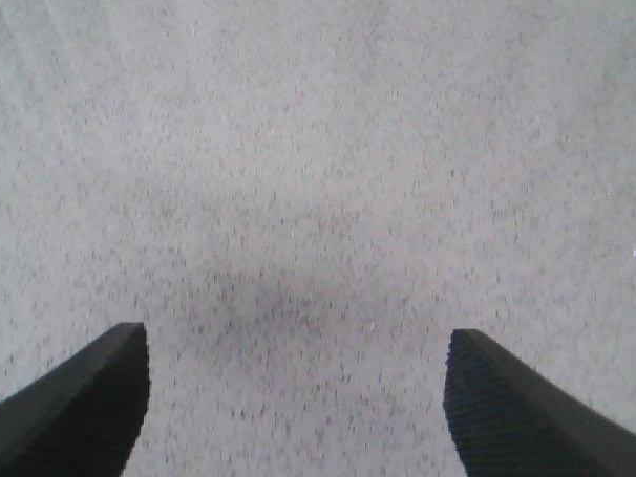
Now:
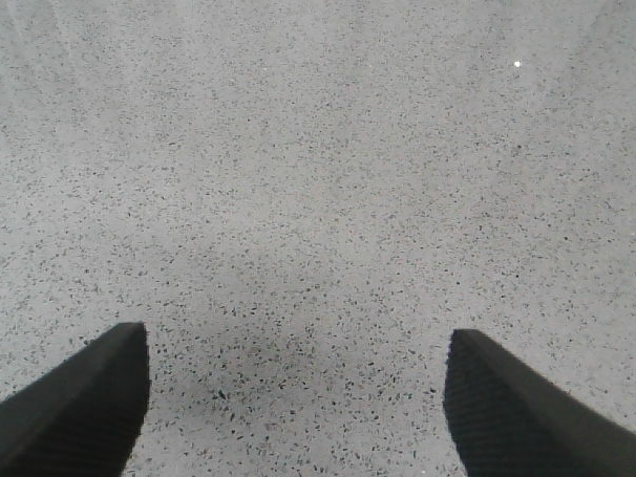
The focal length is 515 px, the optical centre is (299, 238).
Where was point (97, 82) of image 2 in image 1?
[101, 150]
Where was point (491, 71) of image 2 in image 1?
[509, 127]
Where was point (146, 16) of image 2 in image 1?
[150, 70]
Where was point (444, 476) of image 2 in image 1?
out of view
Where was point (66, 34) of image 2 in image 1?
[69, 93]
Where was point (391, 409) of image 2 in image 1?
out of view
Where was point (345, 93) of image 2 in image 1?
[356, 157]
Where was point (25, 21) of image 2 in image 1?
[26, 79]
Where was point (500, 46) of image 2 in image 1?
[518, 96]
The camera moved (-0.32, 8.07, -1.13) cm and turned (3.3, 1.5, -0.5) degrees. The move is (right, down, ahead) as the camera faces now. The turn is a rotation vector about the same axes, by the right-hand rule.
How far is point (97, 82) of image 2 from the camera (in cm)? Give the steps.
Same point in image 1: (101, 150)
Lens distortion: small
Corrected for the turn = (101, 150) rotated by (-3.3, -1.5, 0.5) degrees = (88, 178)
Shift in y = 178 - 82 = 96 px
Pixels from centre = 178 - 238 = -60 px
Depth = (focal length × move down - pixels from centre × move ahead) / shift = (515 × 8.07 - (-60) × (-1.13)) / 96 = (4156.05 - 67.8) / 96 = 4088.25 / 96 = 42.6 cm
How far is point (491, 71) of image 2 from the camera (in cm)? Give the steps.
Same point in image 1: (509, 127)
Lens distortion: small
Corrected for the turn = (509, 127) rotated by (-3.3, -1.5, 0.5) degrees = (492, 160)
Shift in y = 160 - 71 = 89 px
Pixels from centre = 160 - 238 = -78 px
Depth = (focal length × move down - pixels from centre × move ahead) / shift = (515 × 8.07 - (-78) × (-1.13)) / 89 = (4156.05 - 88.14) / 89 = 4067.91 / 89 = 45.7 cm
